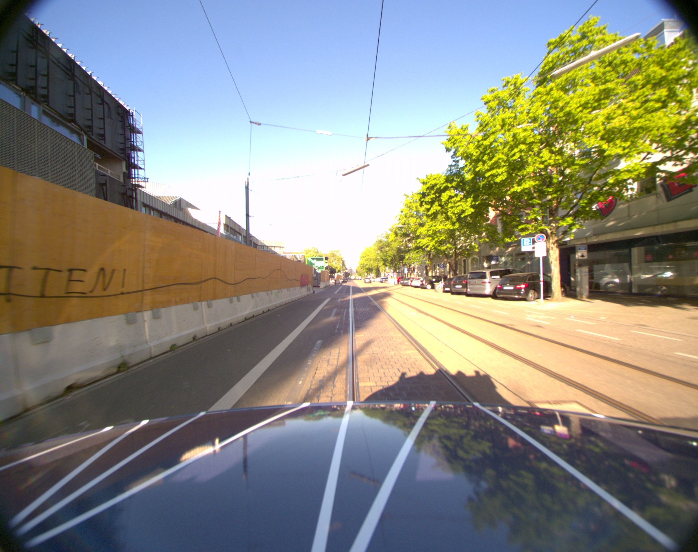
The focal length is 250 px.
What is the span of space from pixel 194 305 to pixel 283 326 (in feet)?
9.74

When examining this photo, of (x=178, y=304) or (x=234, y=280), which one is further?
(x=234, y=280)

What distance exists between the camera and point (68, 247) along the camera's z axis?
370 cm

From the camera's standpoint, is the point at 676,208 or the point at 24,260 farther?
the point at 676,208

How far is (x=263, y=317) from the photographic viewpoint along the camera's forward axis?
36.8ft

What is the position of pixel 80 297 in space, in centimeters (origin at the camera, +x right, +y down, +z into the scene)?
(-430, 30, 391)

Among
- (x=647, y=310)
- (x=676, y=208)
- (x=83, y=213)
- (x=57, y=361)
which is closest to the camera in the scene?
(x=57, y=361)

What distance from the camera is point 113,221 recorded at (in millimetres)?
4383

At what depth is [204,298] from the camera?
23.6 ft

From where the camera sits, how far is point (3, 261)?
2997 millimetres

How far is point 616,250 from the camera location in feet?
45.4

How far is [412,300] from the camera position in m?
17.6

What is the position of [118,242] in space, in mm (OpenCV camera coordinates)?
(-4249, -657, 4487)

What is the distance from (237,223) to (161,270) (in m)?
62.7

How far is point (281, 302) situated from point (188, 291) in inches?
332

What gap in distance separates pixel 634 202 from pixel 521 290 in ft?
18.8

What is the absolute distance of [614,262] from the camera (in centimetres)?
1620

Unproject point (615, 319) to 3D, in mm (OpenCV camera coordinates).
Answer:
(9488, 1471, 8776)

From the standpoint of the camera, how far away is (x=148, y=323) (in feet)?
17.0

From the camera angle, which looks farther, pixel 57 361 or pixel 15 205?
pixel 57 361

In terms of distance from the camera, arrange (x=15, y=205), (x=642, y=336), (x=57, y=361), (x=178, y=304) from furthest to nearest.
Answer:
(x=642, y=336)
(x=178, y=304)
(x=57, y=361)
(x=15, y=205)

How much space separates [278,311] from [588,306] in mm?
15243

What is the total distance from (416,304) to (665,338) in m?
9.23
